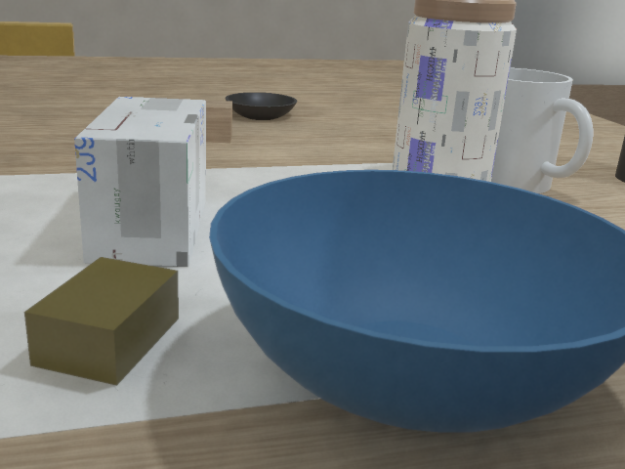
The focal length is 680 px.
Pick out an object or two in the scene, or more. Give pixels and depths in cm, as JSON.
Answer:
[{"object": "bowl", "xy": [262, 101], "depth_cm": 82.1}, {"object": "mug", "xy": [537, 131], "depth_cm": 55.6}, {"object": "block", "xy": [219, 121], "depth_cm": 66.8}]

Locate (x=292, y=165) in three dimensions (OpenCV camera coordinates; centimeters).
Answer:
(-1.8, -6.3, 61.7)

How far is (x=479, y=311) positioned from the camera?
0.353 meters

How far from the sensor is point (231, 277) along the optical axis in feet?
0.810

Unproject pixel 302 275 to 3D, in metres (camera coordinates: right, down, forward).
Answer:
(-0.005, 0.021, 0.352)

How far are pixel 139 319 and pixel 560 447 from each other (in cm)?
18.5

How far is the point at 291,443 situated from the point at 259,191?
4.97 inches

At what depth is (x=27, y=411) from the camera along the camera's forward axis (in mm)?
272

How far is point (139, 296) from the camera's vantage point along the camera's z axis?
310mm

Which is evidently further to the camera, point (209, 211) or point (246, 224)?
point (209, 211)

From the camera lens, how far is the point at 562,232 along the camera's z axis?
1.123 ft

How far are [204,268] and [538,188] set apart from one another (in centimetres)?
31.3

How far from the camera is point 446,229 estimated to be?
377 millimetres

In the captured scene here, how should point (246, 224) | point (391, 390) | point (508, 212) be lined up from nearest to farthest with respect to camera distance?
point (391, 390) < point (246, 224) < point (508, 212)

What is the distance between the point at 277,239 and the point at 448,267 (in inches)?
3.77

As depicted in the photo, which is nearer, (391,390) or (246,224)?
(391,390)

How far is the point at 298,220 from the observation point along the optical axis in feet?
1.177

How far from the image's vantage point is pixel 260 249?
0.334m
